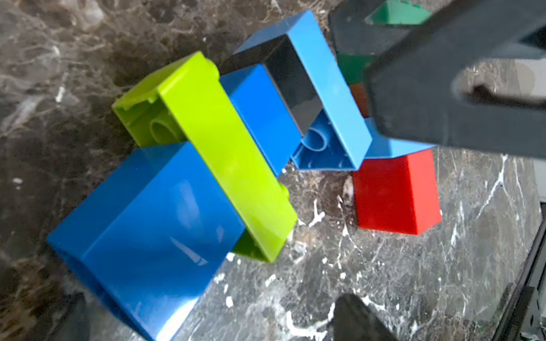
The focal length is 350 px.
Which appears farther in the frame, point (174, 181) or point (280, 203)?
point (280, 203)

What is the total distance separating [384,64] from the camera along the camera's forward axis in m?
0.074

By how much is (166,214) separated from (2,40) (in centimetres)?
6.6

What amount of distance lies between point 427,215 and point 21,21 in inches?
8.05

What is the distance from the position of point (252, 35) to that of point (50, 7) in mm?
79

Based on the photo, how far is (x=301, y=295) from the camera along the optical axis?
0.179 metres

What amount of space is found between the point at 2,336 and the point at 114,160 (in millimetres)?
52

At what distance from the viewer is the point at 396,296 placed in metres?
0.249

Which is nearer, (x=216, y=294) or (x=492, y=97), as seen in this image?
(x=492, y=97)

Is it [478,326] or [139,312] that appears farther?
[478,326]

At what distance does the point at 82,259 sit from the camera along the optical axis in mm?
72

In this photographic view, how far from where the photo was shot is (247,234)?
0.363ft

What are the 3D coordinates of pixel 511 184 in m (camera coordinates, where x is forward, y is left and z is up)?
(0.478, -0.273, -0.010)

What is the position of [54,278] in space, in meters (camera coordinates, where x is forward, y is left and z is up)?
(0.095, 0.063, -0.030)

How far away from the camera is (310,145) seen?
156 millimetres

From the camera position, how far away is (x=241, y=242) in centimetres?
11.3

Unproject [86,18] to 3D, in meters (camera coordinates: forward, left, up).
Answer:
(0.099, 0.061, 0.046)

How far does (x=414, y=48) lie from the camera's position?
0.235 ft

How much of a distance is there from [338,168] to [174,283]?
0.304 feet

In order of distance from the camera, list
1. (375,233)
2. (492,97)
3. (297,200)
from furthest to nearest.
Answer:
(375,233) → (297,200) → (492,97)

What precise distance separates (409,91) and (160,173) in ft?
0.194

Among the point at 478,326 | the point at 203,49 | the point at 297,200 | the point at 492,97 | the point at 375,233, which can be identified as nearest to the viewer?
the point at 492,97

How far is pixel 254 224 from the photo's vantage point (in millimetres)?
110
